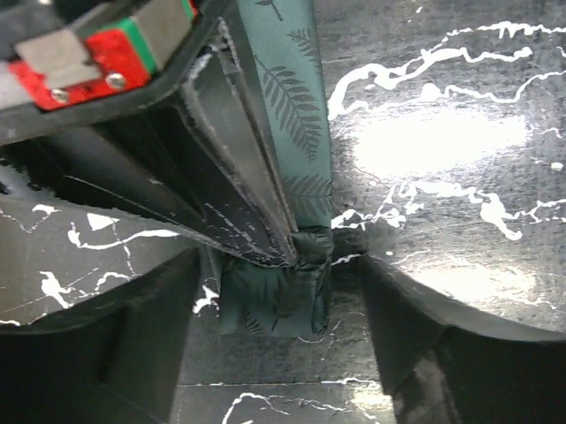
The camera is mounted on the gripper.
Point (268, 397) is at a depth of 16.7 cm.
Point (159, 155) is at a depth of 8.8 cm.
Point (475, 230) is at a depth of 14.7 cm.
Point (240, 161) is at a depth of 8.1 cm.
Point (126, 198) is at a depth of 10.5 cm.
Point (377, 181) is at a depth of 14.8 cm.
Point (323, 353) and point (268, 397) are 3.6 cm apart.
